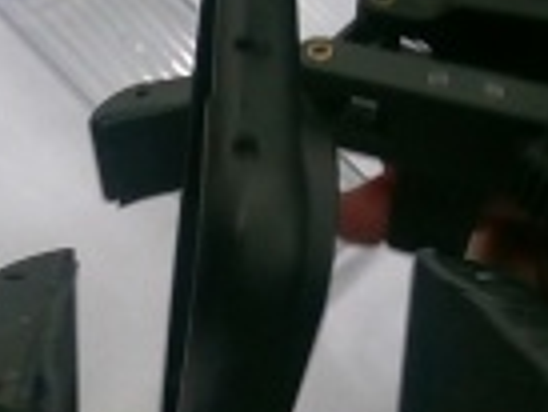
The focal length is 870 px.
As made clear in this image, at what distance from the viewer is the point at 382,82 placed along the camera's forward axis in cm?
16.8

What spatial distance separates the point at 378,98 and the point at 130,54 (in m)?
0.250

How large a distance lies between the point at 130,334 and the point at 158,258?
0.038 m

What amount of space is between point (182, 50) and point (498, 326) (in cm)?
34.7

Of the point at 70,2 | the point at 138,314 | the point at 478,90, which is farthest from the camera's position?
the point at 70,2

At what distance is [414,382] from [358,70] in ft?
0.245

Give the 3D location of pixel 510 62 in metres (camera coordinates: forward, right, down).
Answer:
(0.190, 0.047, -0.029)

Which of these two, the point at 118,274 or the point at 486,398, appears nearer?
the point at 486,398

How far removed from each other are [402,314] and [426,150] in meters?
0.235

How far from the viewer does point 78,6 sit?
39.8 centimetres

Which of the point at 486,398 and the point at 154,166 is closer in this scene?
the point at 486,398

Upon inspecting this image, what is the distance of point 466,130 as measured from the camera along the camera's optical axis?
168 mm

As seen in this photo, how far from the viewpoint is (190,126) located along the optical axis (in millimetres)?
169

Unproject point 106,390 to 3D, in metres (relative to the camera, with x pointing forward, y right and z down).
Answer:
(0.296, -0.059, 0.064)

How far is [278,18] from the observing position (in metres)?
0.148

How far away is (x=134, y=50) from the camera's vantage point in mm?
401

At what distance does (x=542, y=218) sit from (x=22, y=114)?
238 millimetres

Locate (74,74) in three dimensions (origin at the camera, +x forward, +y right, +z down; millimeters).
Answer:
(373, -86, -56)

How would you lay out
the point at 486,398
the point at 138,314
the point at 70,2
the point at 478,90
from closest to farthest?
1. the point at 486,398
2. the point at 478,90
3. the point at 138,314
4. the point at 70,2

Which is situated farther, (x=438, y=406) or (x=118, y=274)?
(x=118, y=274)

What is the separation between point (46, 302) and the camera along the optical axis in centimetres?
9.7

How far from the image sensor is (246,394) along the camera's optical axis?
0.123 metres

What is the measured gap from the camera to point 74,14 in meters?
0.394
